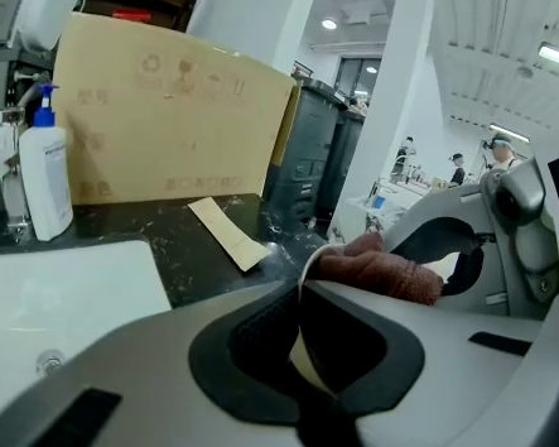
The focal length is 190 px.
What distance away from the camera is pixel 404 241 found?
12.9cm

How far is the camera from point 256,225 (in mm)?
380

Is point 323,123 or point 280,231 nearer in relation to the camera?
point 280,231

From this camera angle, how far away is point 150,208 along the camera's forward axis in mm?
331

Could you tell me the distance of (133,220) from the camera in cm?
29.1

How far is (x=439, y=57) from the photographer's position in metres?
1.575

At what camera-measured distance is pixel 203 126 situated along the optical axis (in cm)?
36.2

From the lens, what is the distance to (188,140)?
360mm

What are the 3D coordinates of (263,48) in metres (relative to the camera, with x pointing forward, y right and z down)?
(0.552, -0.079, -0.667)

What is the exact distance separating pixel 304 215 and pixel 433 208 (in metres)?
1.219

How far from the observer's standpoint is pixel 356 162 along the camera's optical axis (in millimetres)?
1228

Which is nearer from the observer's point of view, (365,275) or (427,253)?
(365,275)

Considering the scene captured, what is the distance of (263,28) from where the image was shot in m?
0.532

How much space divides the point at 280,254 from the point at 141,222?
0.787 ft

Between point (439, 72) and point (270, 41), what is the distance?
3.522 m

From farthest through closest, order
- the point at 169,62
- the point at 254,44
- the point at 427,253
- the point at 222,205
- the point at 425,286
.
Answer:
the point at 254,44
the point at 222,205
the point at 169,62
the point at 427,253
the point at 425,286

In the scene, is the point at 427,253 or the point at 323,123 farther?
the point at 323,123

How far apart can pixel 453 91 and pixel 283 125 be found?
14.136 ft

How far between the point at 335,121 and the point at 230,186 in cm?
97.2

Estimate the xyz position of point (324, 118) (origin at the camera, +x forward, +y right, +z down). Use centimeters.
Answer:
(101.3, 27.0, -63.2)

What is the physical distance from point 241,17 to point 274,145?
815mm

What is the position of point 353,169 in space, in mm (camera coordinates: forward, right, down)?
(1255, 531, -374)

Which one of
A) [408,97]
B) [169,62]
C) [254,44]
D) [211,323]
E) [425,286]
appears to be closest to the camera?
[211,323]
